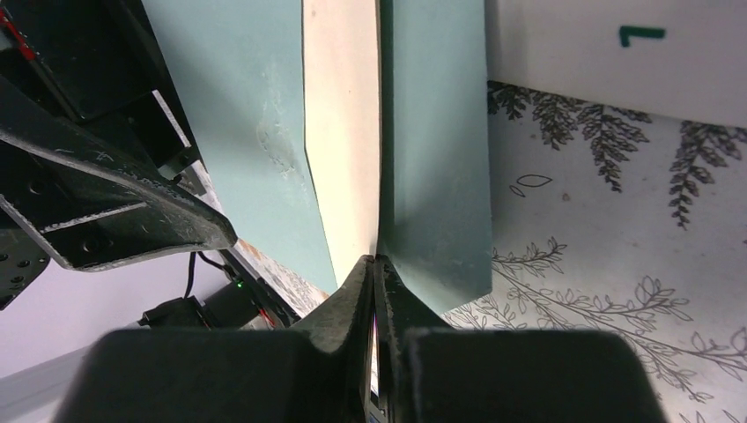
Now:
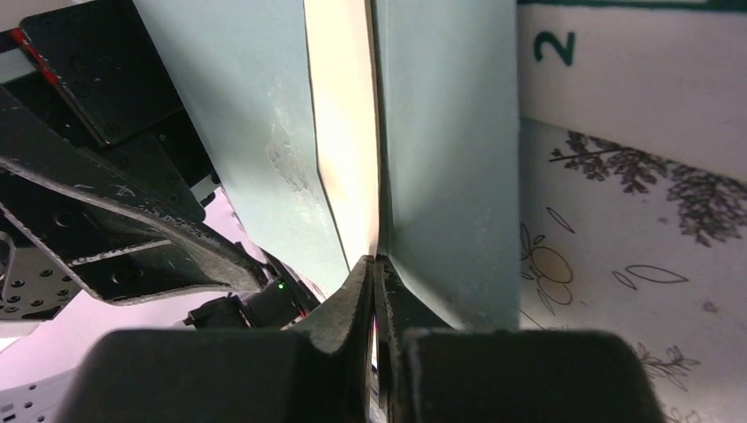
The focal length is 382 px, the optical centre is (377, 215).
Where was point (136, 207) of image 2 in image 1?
[115, 170]
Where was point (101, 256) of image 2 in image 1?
[76, 221]
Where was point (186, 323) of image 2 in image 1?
[140, 324]
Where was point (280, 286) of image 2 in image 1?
[239, 285]
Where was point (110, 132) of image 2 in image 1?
[85, 108]
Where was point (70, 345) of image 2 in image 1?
[2, 361]
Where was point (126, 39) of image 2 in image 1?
[99, 22]
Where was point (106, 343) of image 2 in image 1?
on the gripper
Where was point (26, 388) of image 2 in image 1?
out of view
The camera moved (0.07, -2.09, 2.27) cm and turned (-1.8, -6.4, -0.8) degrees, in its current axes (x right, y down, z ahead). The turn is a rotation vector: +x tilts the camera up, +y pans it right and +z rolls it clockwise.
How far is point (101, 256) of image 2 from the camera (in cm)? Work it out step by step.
Match in image 1: (76, 221)
Lens distortion: small
With the camera's turn undone = (76, 221) rotated by (1.8, 6.4, 0.8) degrees = (140, 205)
Parallax in y = 205 − 256 = -51 px
Pixels from centre = 205 − 215 = -10 px
Depth = (focal length × move down − pixels from centre × move ahead) ÷ parallax = (382 × (-2.09) − (-10) × 2.27) ÷ (-51) = (-798.38 − (-22.7)) ÷ (-51) = -775.68 ÷ (-51) = 15.2 cm
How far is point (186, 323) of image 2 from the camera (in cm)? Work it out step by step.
Match in image 1: (140, 324)
Lens distortion: small
With the camera's turn undone = (140, 324) rotated by (1.8, 6.4, 0.8) degrees = (196, 302)
Parallax in y = 302 − 323 = -21 px
Pixels from centre = 302 − 215 = 87 px
Depth = (focal length × move down − pixels from centre × move ahead) ÷ parallax = (382 × (-2.09) − 87 × 2.27) ÷ (-21) = (-798.38 − 197.49) ÷ (-21) = -995.87 ÷ (-21) = 47.4 cm
